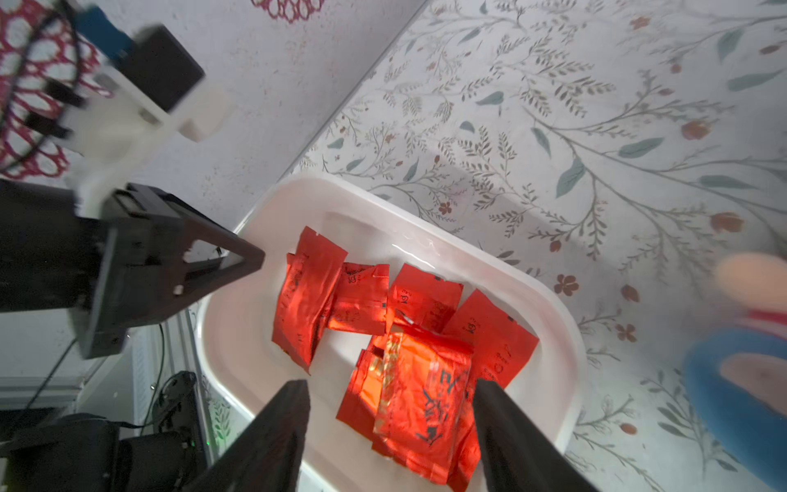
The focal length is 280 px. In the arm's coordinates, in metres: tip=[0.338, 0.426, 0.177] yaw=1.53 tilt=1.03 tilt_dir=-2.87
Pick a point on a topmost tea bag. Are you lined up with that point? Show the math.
Topmost tea bag: at (408, 384)
Spot straight below the gripper: (464, 399)
Error right in the image ≈ -0.035 m
Error up in the image ≈ 0.008 m
Image right, in the arm's axes = (cos(yaw), sin(yaw)) = (cos(1.53), sin(1.53)) = (0.041, 0.999)
Image up, in the arm's axes = (-sin(yaw), cos(yaw)) = (-0.999, 0.041)
Move = error right * image right + error up * image up = -0.035 * (0.041, 0.999) + 0.008 * (-0.999, 0.041) = (-0.009, -0.035) m
Goal = tip + move = (0.338, 0.426) + (-0.009, -0.035) = (0.329, 0.391) m
Distance to move = sqrt((-0.009)^2 + (-0.035)^2) = 0.036 m
Lined up (within 0.02 m)? 0.036 >= 0.02, so no
